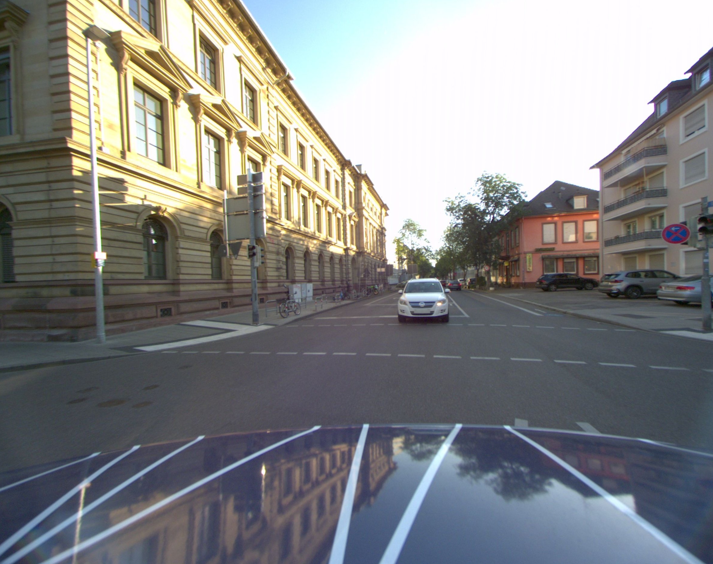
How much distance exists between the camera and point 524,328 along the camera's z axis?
8747 mm

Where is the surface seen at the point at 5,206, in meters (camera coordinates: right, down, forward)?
(-10.74, -2.29, 8.88)

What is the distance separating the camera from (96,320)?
26.2 feet

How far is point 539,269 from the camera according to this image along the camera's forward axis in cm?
3048

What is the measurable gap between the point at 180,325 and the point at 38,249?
4.54 meters

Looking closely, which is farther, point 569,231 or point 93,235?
point 569,231

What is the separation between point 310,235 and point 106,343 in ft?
55.4

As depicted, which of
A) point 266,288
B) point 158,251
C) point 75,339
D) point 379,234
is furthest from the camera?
point 379,234

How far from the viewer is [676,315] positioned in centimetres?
958

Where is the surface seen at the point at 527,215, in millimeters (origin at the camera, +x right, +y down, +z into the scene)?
(19261, -7399, 30199)

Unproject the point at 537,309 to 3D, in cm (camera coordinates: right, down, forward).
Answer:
(973, 147, 1428)

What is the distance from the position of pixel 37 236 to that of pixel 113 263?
1.87m

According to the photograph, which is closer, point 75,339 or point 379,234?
point 75,339

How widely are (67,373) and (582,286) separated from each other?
104 ft

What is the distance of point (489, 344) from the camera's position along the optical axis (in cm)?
672

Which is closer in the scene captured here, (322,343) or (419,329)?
(322,343)

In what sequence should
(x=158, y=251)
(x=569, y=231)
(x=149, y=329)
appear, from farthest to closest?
(x=569, y=231), (x=158, y=251), (x=149, y=329)

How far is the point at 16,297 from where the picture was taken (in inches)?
344

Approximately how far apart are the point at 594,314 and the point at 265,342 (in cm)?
1317

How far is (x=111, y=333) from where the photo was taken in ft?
29.7

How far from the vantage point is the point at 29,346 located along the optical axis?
843 cm

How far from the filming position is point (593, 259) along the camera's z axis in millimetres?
30349

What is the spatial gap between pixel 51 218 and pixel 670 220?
30.1 metres
